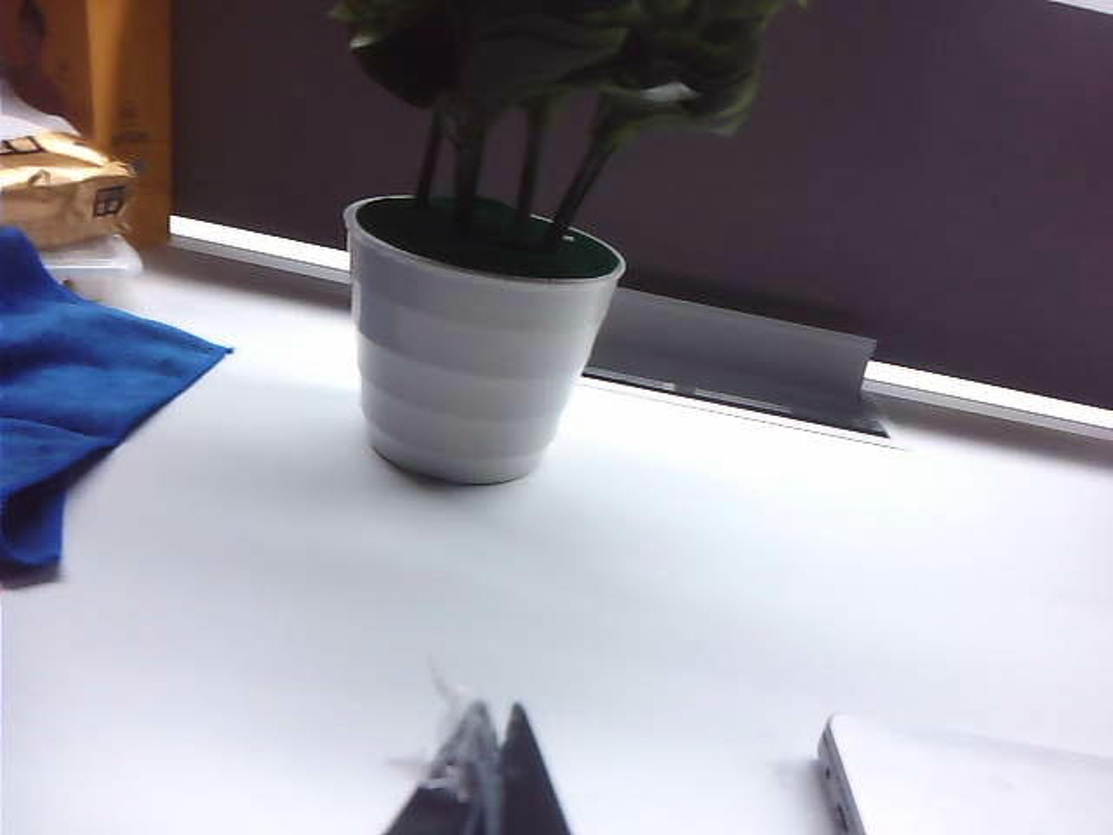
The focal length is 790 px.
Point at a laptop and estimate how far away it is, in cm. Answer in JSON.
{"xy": [898, 781], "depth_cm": 29.5}
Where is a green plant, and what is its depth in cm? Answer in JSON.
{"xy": [663, 61], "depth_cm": 34.1}
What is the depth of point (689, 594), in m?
0.403
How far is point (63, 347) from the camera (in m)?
0.476
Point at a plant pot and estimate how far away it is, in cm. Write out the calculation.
Location: (473, 355)
Endpoints: (356, 326), (582, 370)
Span in pixels = sqrt((582 - 356)**2 + (370 - 326)**2) = 230 px
Actual span ~ 12.5 cm
Depth = focal length * actual span / span in pixels = 790 * 12.5 / 230 = 42.9 cm
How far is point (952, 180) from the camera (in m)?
0.687
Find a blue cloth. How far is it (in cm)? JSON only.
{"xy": [87, 369], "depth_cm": 47.6}
